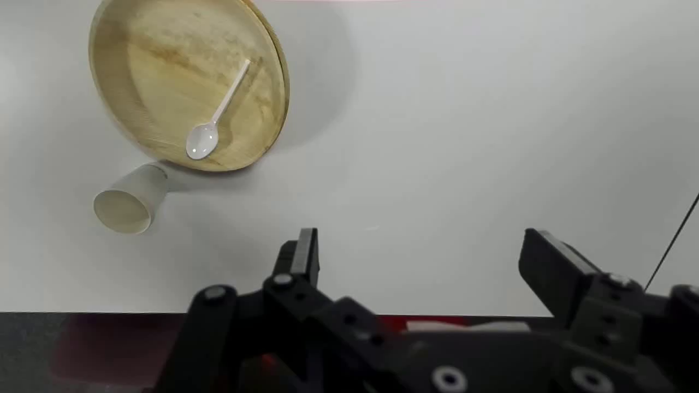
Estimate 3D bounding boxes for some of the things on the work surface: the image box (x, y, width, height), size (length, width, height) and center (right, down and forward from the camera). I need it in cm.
1. white paper cup: [93, 164, 75, 70]; [8.5, 7.6, 9.9]; [-31.9, -0.1, 56.0] cm

